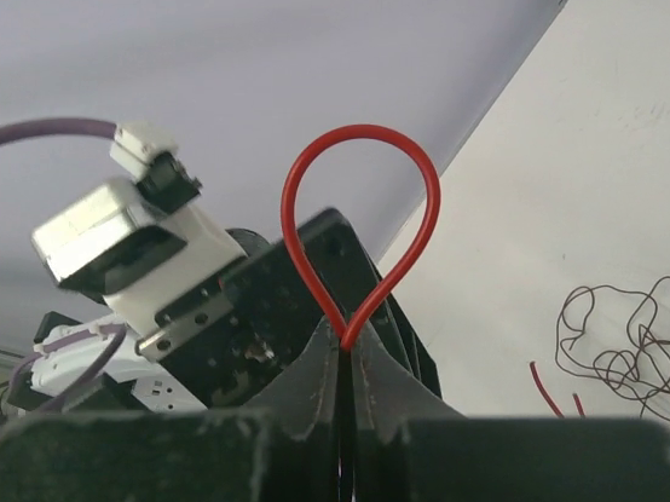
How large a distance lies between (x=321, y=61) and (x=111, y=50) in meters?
0.286

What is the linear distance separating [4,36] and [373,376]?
0.679 meters

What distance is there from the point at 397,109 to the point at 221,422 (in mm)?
816

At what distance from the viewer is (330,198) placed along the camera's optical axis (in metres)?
0.830

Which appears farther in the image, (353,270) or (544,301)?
(544,301)

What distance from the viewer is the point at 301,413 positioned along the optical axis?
0.243ft

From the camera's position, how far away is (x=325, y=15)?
0.695 metres

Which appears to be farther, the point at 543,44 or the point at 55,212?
the point at 543,44

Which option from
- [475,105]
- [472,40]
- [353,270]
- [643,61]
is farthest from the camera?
[475,105]

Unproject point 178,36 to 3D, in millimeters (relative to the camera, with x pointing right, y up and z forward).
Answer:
(-207, 284, 639)

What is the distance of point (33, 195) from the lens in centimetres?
65.6

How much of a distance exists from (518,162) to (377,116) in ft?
0.801

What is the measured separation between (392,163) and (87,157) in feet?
1.575

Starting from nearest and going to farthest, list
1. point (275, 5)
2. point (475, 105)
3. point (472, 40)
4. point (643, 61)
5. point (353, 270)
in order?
point (353, 270), point (643, 61), point (275, 5), point (472, 40), point (475, 105)

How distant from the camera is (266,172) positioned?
767 millimetres

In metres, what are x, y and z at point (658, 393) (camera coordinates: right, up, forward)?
(0.304, -0.134, 0.424)

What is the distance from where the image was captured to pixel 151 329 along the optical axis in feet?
0.685

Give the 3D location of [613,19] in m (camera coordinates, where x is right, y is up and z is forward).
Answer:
(0.394, 0.326, 0.658)

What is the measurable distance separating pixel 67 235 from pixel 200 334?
0.070 meters

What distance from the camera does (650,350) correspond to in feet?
1.463

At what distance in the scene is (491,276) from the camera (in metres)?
0.632

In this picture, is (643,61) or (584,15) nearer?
(643,61)

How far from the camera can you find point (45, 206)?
0.667 meters
